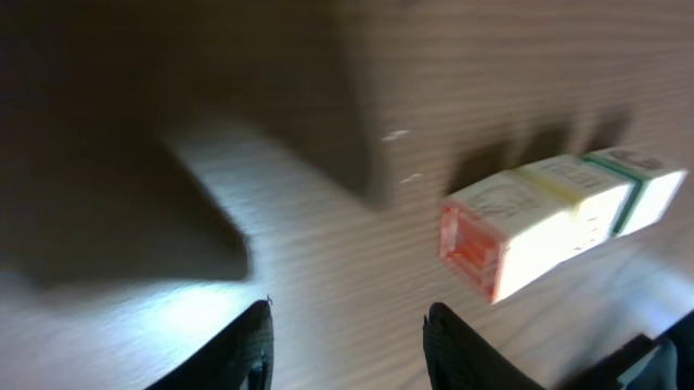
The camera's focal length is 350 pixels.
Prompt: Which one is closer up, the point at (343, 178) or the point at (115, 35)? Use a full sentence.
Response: In the comparison between the point at (343, 178) and the point at (115, 35), the closer to the camera is the point at (115, 35).

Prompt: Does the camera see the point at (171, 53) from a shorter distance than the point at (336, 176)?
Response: yep

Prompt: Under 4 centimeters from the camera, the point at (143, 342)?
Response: nope

